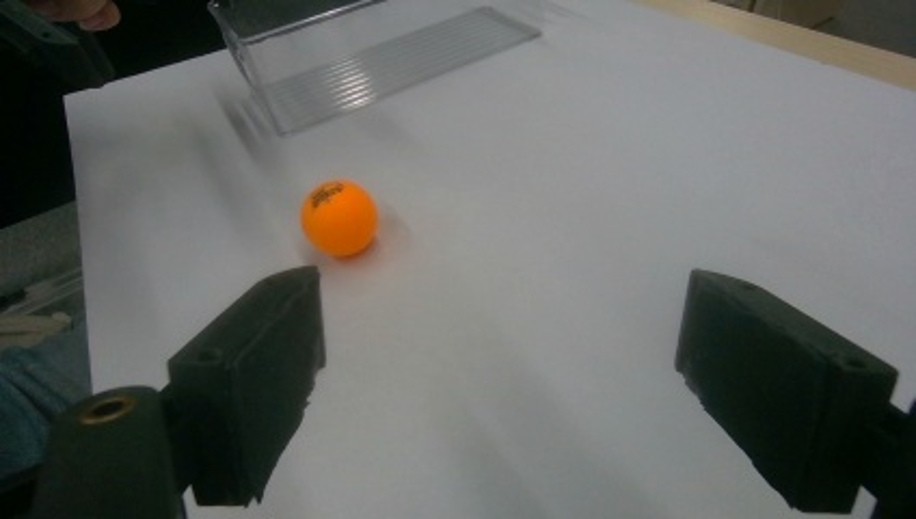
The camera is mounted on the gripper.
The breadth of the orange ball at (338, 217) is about 3.8 cm.
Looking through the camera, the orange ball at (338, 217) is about 23.3 cm away.
